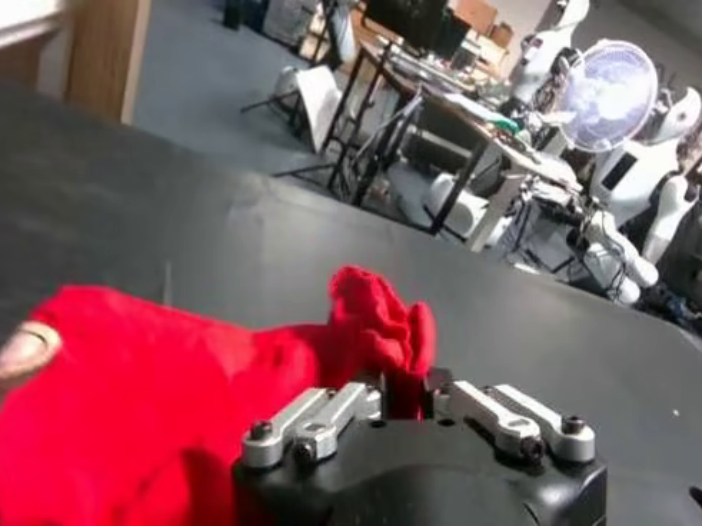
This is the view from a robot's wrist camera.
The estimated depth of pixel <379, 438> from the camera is 171 mm.
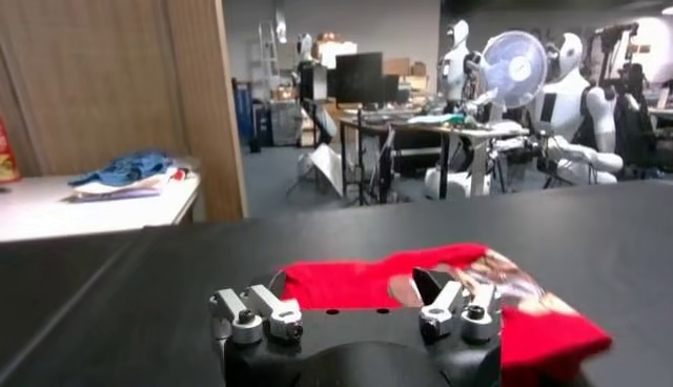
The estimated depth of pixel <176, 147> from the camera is 1403 mm.
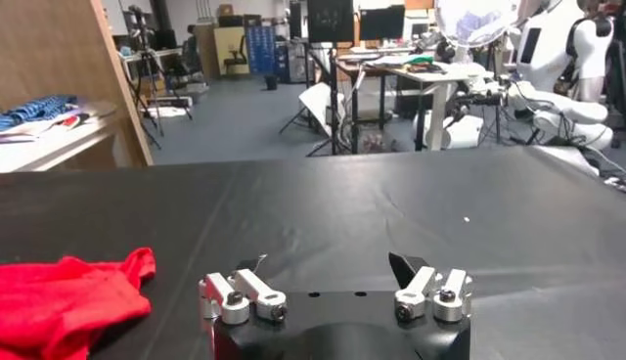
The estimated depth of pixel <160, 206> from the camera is 505 mm.
